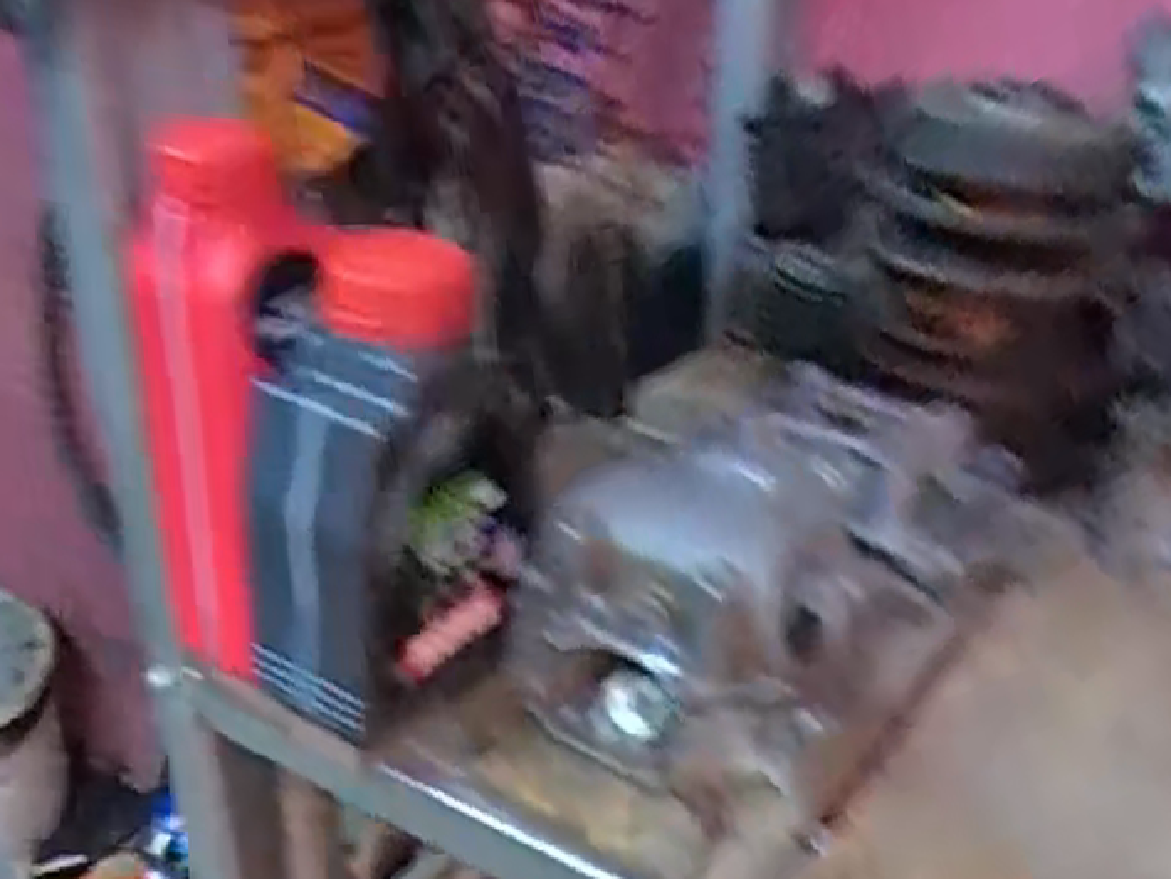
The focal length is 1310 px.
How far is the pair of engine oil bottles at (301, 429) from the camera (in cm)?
55.6
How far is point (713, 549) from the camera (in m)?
0.522
